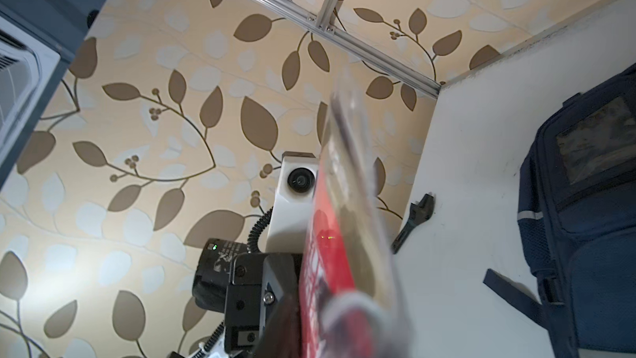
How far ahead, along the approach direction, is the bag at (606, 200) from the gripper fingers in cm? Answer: 15.9 centimeters.
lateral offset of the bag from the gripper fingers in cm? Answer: Right: 29.2 centimeters.
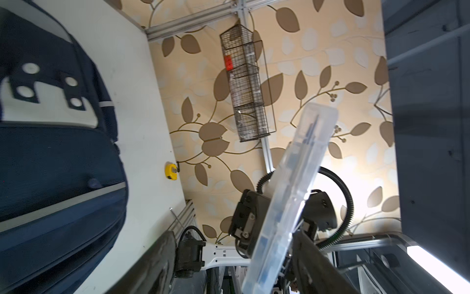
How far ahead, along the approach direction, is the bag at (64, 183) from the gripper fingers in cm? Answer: 11.9 centimeters.
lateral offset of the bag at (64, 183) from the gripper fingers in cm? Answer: Left: 22.8 centimeters.
